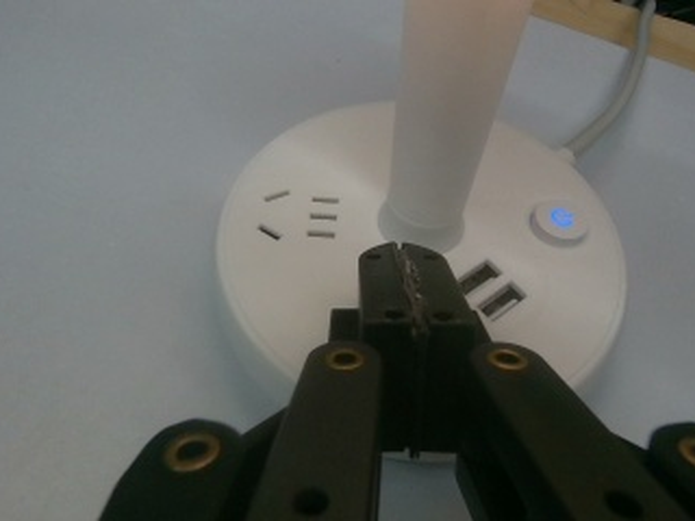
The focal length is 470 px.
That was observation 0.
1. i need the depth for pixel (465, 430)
75 mm
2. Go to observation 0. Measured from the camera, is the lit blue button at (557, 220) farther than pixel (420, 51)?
yes
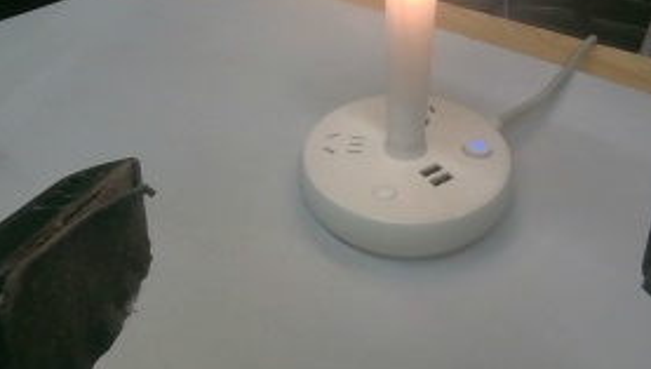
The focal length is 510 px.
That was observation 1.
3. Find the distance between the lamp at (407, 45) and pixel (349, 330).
133 mm
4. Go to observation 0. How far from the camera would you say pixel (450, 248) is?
129 mm
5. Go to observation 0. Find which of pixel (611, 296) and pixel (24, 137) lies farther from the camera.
pixel (24, 137)
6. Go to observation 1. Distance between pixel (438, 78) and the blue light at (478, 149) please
132 mm
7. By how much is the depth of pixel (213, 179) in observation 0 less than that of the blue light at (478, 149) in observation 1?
92 mm
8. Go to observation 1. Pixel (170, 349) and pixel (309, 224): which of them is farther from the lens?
pixel (309, 224)
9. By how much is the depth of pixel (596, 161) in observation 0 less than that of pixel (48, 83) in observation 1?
218 mm
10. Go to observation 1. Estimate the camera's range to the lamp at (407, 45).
231 mm
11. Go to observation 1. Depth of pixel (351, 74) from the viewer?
404 mm
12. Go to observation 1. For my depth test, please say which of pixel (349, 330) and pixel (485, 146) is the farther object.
pixel (485, 146)
